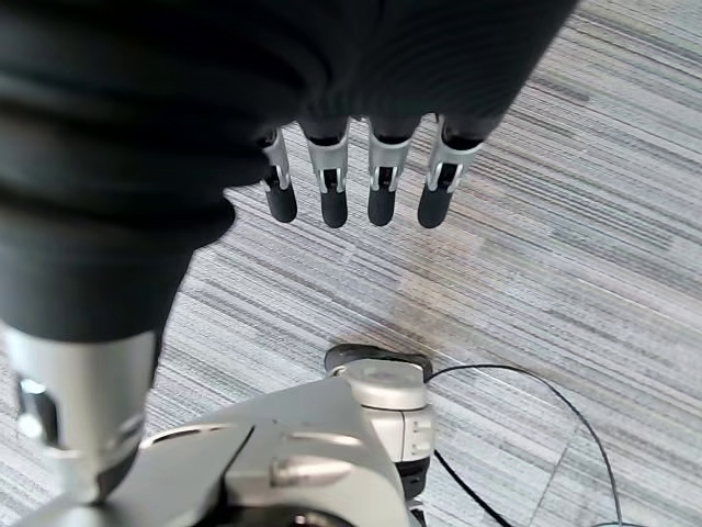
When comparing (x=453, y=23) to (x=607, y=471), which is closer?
(x=453, y=23)

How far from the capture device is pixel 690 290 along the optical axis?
1.810 ft

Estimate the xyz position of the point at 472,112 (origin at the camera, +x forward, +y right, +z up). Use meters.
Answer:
(0.077, 0.031, 0.037)

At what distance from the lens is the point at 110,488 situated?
0.343 feet

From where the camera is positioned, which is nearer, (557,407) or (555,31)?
(555,31)

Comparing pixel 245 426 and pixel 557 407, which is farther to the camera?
pixel 557 407

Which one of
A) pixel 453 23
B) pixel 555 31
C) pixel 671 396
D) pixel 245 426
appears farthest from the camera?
pixel 671 396

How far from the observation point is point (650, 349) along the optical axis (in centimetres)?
55.4

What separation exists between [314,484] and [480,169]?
58.6 centimetres

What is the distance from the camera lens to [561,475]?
0.555 meters

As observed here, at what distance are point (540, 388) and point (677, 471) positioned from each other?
0.252 m

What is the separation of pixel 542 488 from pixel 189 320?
653 mm

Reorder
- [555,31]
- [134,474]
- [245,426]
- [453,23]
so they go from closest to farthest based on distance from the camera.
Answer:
[453,23], [555,31], [134,474], [245,426]

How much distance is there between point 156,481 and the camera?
4.86 inches

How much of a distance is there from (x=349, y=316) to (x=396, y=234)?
0.535 ft

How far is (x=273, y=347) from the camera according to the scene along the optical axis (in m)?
0.609

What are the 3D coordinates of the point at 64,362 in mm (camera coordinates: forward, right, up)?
(58, -45, -14)

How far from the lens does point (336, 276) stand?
600 millimetres

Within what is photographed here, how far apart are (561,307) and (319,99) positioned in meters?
0.636

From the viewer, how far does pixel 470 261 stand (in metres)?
0.583

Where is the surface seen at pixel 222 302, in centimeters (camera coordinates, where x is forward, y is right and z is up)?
(61.9, -20.1, -3.9)

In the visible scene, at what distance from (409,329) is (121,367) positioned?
55.6 cm

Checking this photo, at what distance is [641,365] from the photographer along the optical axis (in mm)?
555
